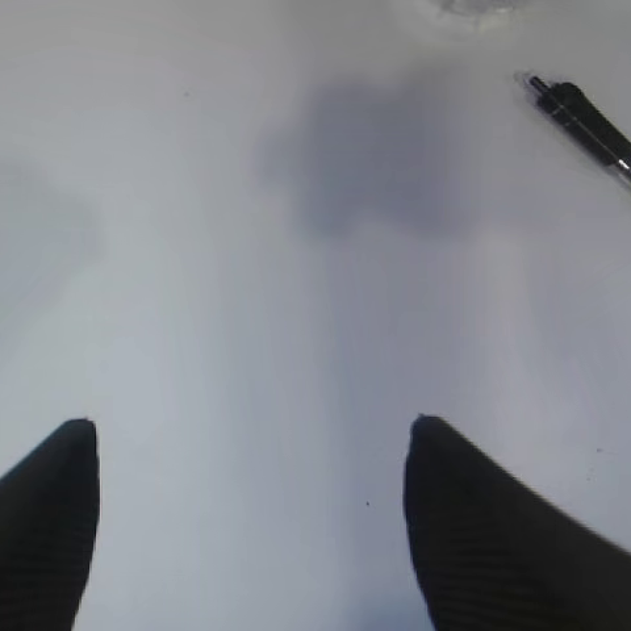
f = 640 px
Prompt: The black pen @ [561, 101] within 10 cm of the fingers' ends?
a. Yes
b. No
Response: b. No

